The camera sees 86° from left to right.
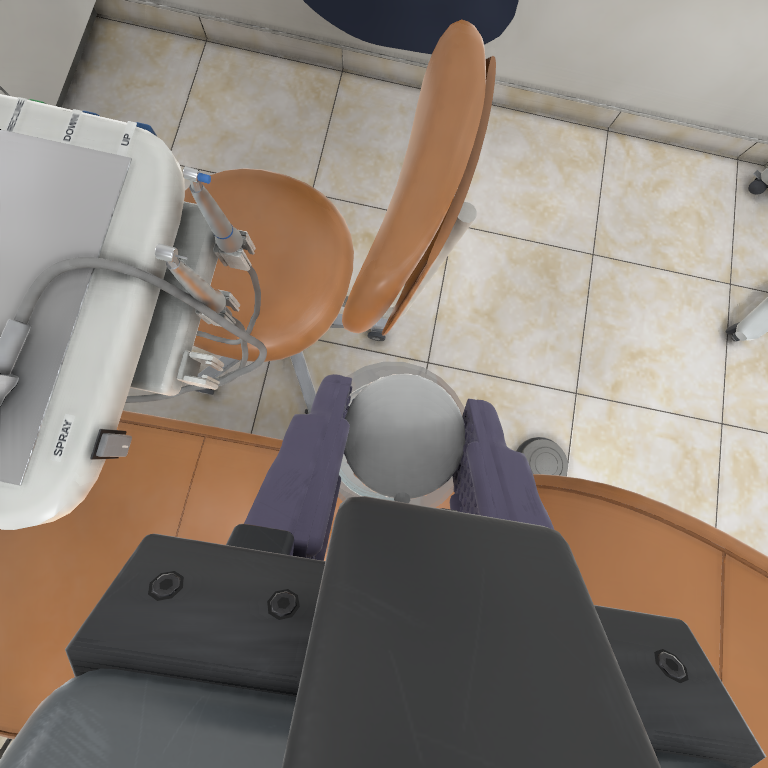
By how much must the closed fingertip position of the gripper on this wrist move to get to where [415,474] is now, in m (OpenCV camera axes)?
(0.003, 0.018, -0.018)

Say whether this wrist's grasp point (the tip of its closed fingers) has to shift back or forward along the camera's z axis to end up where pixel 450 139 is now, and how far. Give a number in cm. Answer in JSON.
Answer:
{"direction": "forward", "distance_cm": 19.8}

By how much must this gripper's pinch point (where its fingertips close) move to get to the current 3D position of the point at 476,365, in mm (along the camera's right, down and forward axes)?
(273, -69, 1087)

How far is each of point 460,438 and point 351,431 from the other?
38 millimetres

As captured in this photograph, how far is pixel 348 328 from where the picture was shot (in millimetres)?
408

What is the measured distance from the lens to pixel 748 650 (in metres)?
0.406

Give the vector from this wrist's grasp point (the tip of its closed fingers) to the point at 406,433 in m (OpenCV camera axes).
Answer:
(0.000, 0.004, -0.016)

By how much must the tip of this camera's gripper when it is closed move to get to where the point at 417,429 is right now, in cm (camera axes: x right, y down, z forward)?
(0.4, 0.3, -1.5)

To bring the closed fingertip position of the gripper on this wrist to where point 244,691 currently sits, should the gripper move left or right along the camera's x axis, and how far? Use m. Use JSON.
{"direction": "left", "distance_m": 0.025}

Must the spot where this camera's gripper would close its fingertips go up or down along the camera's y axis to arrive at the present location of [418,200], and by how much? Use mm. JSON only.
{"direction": "up", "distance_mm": 168}

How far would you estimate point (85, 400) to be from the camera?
32.1cm

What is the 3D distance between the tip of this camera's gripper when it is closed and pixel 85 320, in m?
0.309

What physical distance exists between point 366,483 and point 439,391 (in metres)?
0.040

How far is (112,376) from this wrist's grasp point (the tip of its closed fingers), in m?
0.282

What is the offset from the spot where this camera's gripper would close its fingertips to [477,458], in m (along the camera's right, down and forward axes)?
(0.020, 0.009, -0.037)

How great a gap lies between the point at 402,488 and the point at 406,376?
38 mm

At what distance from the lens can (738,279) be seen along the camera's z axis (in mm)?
1340

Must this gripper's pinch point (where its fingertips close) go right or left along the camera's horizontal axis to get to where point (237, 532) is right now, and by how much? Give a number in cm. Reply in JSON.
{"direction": "left", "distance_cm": 3.7}

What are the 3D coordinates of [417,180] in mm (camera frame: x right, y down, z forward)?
(29, -175, 353)

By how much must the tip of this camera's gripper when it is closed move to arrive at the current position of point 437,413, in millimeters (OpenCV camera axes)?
(11, -3, -14)
